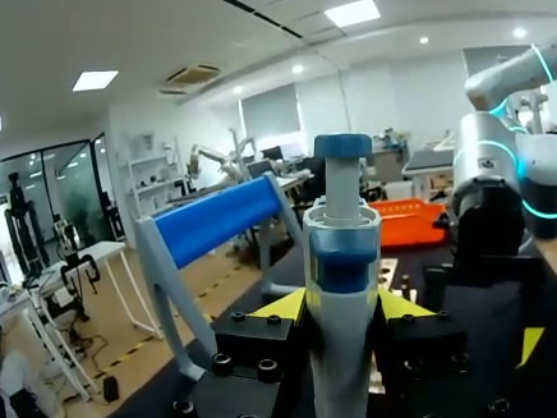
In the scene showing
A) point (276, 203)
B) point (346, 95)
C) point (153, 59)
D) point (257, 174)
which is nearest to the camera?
point (276, 203)

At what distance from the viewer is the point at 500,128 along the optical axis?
0.289 metres

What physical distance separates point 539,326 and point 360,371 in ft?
0.688

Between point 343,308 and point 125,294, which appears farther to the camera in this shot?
point 125,294

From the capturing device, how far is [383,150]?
12.720 ft

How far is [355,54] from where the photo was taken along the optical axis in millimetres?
4150

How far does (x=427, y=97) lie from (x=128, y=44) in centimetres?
506.0

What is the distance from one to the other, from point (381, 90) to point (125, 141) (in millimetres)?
4990

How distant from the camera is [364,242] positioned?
2.99 inches

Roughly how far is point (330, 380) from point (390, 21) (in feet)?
13.569

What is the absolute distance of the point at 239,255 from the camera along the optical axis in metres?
3.112

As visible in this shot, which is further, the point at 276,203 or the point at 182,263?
the point at 276,203

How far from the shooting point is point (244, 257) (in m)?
3.003

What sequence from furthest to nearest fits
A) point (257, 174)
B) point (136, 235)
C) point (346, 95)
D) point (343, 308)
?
point (346, 95) → point (257, 174) → point (136, 235) → point (343, 308)

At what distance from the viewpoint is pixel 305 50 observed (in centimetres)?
374.5

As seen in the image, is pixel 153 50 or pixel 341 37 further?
pixel 341 37

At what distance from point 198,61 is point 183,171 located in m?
2.229

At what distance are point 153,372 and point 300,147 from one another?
17.480 ft

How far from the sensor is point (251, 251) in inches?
124.99

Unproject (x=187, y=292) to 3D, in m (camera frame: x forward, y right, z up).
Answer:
(0.301, -0.112, -0.098)

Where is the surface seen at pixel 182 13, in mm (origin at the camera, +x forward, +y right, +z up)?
(2067, -1088, 1861)

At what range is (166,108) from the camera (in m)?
4.988

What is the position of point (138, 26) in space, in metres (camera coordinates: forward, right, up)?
(2.032, -1.556, 1.749)
